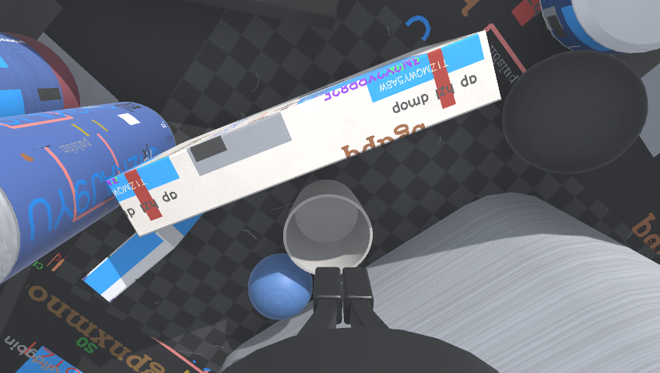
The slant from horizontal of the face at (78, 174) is 90°.
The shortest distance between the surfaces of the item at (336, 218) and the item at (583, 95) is 9.2 centimetres.
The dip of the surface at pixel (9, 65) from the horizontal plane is 90°.
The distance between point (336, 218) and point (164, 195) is 12.1 centimetres.
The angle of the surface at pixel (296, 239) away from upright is 5°.
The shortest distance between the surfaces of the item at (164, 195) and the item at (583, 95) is 3.6 centimetres.
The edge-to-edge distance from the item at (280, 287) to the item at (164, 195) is 6.1 centimetres.
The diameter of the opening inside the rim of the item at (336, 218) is 4.8 centimetres.
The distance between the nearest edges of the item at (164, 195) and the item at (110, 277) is 1.0 centimetres.
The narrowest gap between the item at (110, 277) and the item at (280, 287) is 4.8 centimetres.
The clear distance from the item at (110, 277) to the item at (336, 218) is 5.3 centimetres.
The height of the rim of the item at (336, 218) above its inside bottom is 3.6 centimetres.
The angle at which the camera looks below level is 73°.
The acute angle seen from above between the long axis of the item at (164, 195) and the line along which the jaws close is 22°.
